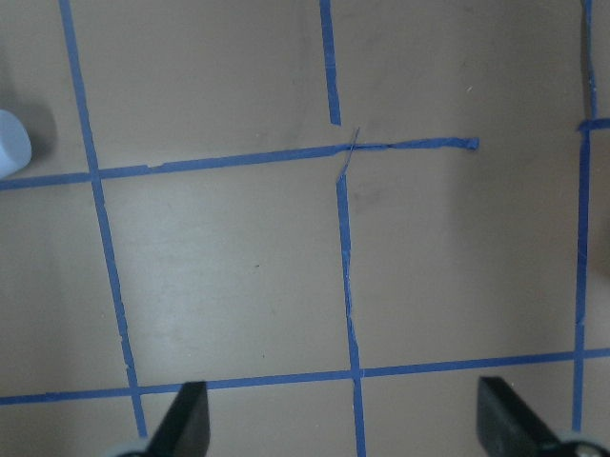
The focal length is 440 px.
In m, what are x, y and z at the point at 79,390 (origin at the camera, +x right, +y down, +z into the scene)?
(-0.256, 0.183, 0.497)

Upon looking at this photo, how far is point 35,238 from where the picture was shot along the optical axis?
46.2 centimetres

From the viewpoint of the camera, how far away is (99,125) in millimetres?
437

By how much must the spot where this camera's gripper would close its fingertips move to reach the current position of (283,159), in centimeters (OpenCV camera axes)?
(-3.5, -12.6, 28.0)

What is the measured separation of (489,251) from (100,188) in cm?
40.2

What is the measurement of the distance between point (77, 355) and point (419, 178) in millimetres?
415

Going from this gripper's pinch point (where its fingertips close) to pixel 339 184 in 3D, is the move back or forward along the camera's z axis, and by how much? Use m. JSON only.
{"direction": "forward", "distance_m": 0.284}

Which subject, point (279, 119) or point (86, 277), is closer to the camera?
point (279, 119)

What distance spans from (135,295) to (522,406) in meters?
0.426

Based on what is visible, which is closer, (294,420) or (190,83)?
(190,83)

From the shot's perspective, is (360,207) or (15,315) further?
(15,315)

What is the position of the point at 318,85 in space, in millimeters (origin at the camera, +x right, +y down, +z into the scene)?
(11, -138, 425)

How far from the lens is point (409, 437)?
49.9 centimetres

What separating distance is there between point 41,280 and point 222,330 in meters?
0.200

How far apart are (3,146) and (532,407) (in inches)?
23.31

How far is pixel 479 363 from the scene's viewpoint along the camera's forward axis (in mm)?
479

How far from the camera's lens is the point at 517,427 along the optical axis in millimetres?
117

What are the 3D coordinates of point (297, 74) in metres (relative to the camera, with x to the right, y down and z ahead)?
(-0.009, -0.147, 0.424)

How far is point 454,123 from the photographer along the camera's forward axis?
43.0 cm

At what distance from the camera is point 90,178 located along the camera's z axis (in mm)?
448

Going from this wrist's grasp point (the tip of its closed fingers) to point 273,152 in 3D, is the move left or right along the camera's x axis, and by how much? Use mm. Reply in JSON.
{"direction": "left", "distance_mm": 45}

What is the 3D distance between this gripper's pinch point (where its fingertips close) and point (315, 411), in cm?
36.6

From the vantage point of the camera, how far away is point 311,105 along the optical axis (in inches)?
16.90

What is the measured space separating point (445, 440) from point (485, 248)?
8.82 inches

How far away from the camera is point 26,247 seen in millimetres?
464
